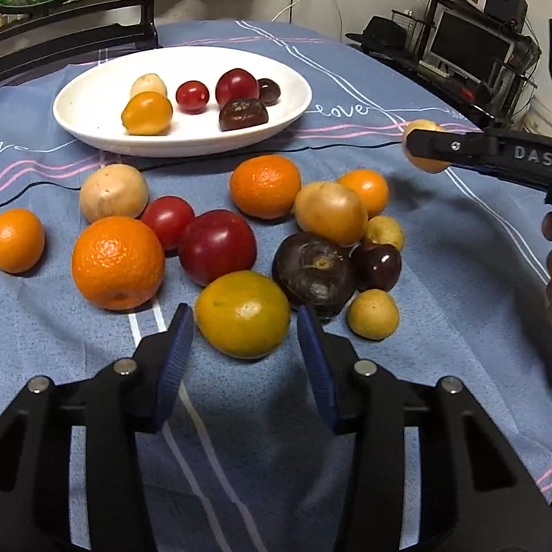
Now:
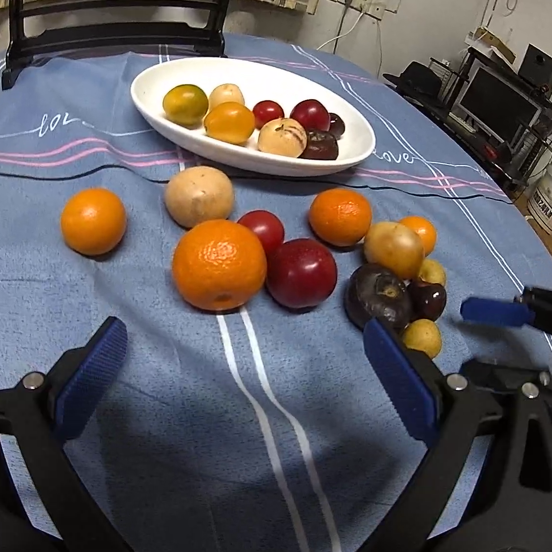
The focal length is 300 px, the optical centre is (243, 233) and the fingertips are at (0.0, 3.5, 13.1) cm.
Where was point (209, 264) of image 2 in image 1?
[90, 265]
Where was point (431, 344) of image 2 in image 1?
[381, 319]
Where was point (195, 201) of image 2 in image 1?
[100, 202]
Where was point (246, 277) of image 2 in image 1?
[130, 273]
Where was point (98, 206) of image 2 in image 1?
[14, 226]
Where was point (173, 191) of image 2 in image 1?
[83, 196]
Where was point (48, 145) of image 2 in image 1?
out of view
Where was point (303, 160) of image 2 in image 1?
[222, 134]
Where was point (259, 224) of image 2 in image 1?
[164, 211]
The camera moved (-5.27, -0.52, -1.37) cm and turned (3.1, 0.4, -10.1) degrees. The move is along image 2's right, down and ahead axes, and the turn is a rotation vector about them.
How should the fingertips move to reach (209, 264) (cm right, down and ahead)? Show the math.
Same point in image 1: (90, 265)
Lens distortion: too large to triangulate
Depth ≈ 12.9 cm
Right of the camera = (x - centre x) * depth / focal length = (209 - 243) * 12.9 / 300 = -1.5 cm
Down from the camera = (y - centre y) * depth / focal length = (264 - 233) * 12.9 / 300 = 1.3 cm
Offset = (right, down, depth) - fingertips = (-1.5, 1.3, 12.9) - (0.0, 3.5, 13.1) = (-1.5, -2.2, -0.2) cm
Would the fingertips close on that exact spot? no
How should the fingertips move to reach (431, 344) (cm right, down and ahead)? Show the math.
Same point in image 1: (381, 319)
Lens distortion: too large to triangulate
Depth ≈ 14.1 cm
Right of the camera ≈ 10.9 cm
Down from the camera ≈ 6.5 cm
Offset = (right, down, depth) - fingertips = (10.9, 6.5, 14.1) - (0.0, 3.5, 13.1) = (10.9, 3.0, 1.0) cm
Would the fingertips close on that exact spot? no
